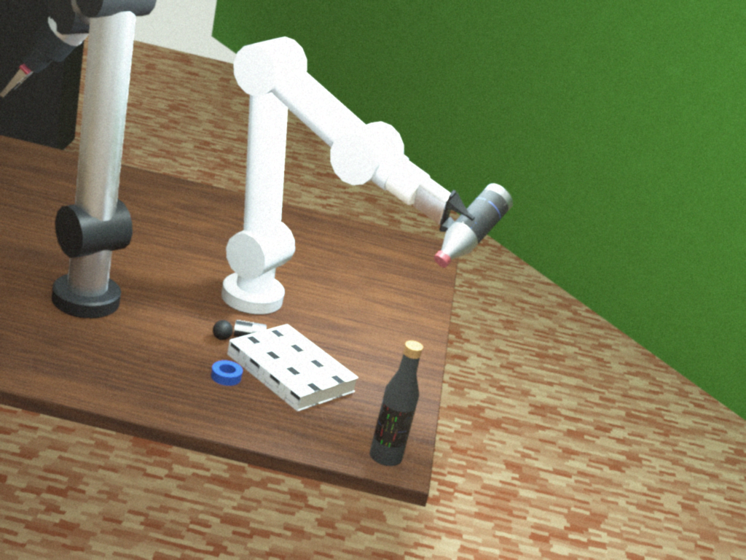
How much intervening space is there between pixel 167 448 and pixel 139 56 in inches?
139.47

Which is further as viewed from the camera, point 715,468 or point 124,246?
point 715,468

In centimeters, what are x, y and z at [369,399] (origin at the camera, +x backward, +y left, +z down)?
(-226.3, 0.6, 22.9)

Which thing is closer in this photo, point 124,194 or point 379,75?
point 124,194

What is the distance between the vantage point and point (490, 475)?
3620 millimetres

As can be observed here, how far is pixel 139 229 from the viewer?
2.702m

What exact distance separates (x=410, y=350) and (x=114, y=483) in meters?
1.506

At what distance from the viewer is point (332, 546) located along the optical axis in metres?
3.175

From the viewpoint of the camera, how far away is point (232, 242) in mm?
2425

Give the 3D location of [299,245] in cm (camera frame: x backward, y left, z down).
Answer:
(-280.0, 17.3, -8.2)

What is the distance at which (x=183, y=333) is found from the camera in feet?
7.674

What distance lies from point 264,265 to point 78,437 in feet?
4.076

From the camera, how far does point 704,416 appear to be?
421.1 cm

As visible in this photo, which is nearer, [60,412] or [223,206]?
[60,412]

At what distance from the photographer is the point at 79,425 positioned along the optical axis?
3.418 m

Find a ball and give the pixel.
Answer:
(222, 329)

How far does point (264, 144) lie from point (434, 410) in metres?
0.617

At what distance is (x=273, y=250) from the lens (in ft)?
7.930
